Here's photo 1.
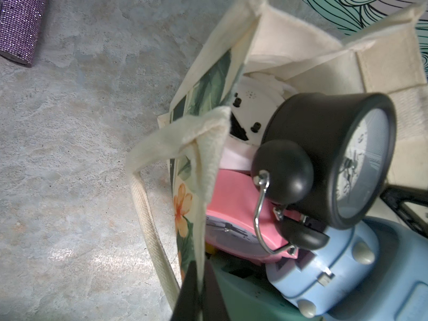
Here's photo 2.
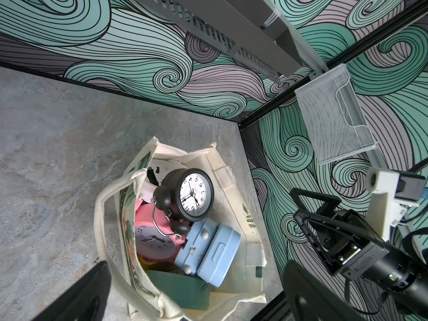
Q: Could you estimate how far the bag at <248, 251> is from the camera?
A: Depth: 14.0 inches.
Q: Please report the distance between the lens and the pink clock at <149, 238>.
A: Looks like 12.1 inches.
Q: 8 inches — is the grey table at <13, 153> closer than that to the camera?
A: no
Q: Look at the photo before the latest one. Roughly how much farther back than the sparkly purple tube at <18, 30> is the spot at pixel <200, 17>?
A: It's 5.5 inches deeper.
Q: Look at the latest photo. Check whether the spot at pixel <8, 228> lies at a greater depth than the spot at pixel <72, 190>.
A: no
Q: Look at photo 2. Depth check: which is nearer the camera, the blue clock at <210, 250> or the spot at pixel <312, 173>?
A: Closer: the blue clock at <210, 250>
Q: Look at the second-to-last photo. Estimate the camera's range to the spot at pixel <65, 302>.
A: 9.5 inches or so.
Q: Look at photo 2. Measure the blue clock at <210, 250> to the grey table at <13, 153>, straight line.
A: I'd say 17.0 inches.
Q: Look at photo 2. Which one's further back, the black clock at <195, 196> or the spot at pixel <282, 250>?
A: The farther one is the spot at pixel <282, 250>.
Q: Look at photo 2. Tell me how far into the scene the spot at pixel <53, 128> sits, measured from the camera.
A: Depth: 15.3 inches.
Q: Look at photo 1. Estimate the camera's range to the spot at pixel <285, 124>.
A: The spot at pixel <285, 124> sits about 4.7 inches away.
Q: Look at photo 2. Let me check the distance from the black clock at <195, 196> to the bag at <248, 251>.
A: Roughly 6.2 inches in a straight line.
